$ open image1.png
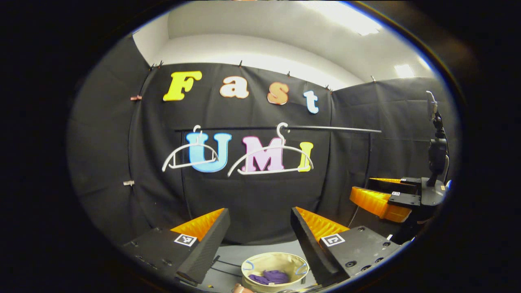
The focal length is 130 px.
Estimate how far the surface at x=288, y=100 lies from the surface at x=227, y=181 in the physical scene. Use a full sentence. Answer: The distance separating the surface at x=227, y=181 and the surface at x=288, y=100 is roughly 91.1 cm.
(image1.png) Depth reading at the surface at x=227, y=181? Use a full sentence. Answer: Seen from the camera, the surface at x=227, y=181 lies at a depth of 88.3 cm.
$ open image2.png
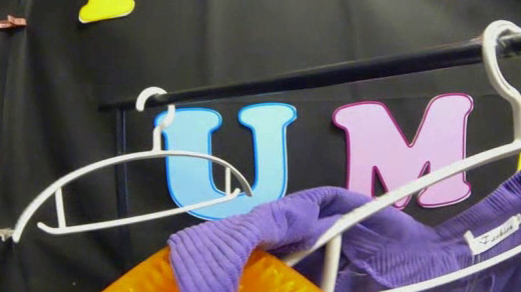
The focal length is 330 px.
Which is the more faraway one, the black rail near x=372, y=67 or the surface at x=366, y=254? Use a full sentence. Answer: Between the surface at x=366, y=254 and the black rail near x=372, y=67, the one that lies farther from the camera is the black rail near x=372, y=67.
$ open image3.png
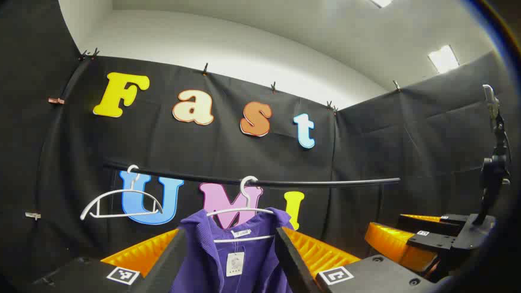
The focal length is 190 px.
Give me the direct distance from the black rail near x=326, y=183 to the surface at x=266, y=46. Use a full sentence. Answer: The segment joining the black rail near x=326, y=183 and the surface at x=266, y=46 has a length of 198.7 cm.
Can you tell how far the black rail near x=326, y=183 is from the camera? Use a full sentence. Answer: From the lens, the black rail near x=326, y=183 is about 45.4 cm away.
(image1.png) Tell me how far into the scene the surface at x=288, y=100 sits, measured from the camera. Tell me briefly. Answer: The surface at x=288, y=100 is at a depth of 106.1 cm.
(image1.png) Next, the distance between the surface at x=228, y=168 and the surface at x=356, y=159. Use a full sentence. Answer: The vector from the surface at x=228, y=168 to the surface at x=356, y=159 has a length of 106.8 cm.
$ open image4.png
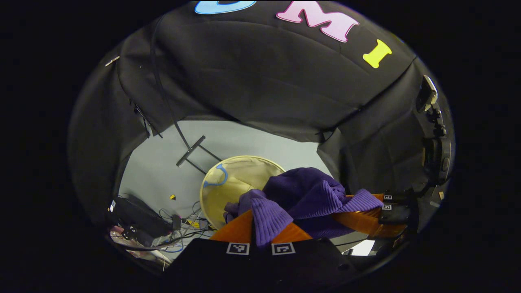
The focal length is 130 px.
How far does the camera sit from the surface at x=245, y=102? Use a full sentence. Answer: By my estimate, the surface at x=245, y=102 is 72.0 cm from the camera.
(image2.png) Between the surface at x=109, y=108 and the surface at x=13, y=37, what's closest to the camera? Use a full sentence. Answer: Comparing how far the surface at x=109, y=108 and the surface at x=13, y=37 are from the camera, the nearer is the surface at x=109, y=108.
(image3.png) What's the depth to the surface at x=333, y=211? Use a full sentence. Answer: The distance from the camera to the surface at x=333, y=211 is 118.0 cm.
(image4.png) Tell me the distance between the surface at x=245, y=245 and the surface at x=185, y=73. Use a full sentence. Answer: distance from the surface at x=245, y=245 to the surface at x=185, y=73 is roughly 79.9 cm
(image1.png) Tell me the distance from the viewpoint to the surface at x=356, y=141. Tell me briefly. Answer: The surface at x=356, y=141 is at a depth of 93.5 cm.
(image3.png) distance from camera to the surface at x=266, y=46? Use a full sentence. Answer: The range from the camera to the surface at x=266, y=46 is 188.6 cm.
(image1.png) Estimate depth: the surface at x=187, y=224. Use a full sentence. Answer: Measured from the camera, the surface at x=187, y=224 is 8.4 cm away.
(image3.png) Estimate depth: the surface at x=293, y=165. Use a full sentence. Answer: The surface at x=293, y=165 lies at roughly 118.5 cm from the camera.
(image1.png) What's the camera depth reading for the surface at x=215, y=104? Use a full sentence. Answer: Relative to the camera, the surface at x=215, y=104 sits at a depth of 87.3 cm.
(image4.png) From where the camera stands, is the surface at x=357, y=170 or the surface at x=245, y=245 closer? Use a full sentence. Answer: Between the surface at x=357, y=170 and the surface at x=245, y=245, the one that comes first in depth is the surface at x=245, y=245.
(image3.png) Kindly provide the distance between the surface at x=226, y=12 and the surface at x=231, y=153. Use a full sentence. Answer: A straight line from the surface at x=226, y=12 to the surface at x=231, y=153 would be 206.6 cm long.
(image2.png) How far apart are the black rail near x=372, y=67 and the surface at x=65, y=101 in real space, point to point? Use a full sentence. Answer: The Euclidean distance from the black rail near x=372, y=67 to the surface at x=65, y=101 measures 83.5 cm.
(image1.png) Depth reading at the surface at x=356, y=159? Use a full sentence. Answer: Measured from the camera, the surface at x=356, y=159 is 90.4 cm away.
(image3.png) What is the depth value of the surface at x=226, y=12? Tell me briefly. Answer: The depth of the surface at x=226, y=12 is 177.2 cm.
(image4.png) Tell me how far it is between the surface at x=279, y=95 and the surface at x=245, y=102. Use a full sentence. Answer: Measured in 3D, the distance from the surface at x=279, y=95 to the surface at x=245, y=102 is 20.4 cm.
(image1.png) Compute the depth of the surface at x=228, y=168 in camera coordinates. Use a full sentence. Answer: The range from the camera to the surface at x=228, y=168 is 89.4 cm.
